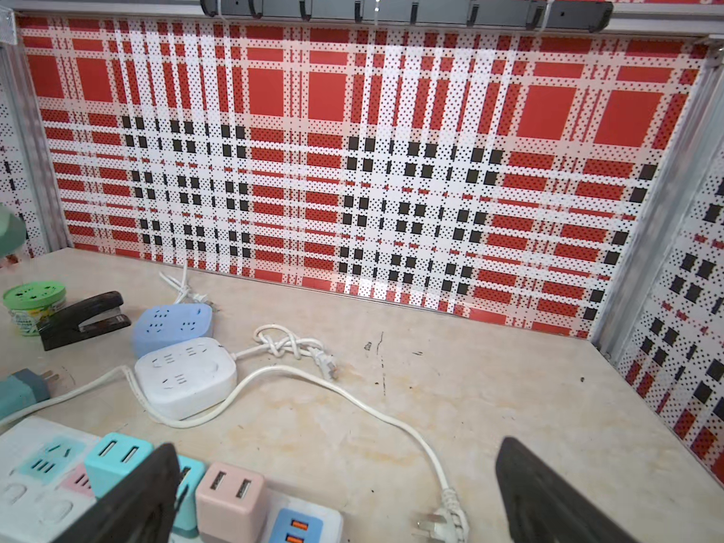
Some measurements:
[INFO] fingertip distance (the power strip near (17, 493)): 28.9cm.
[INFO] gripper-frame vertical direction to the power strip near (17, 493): Down.
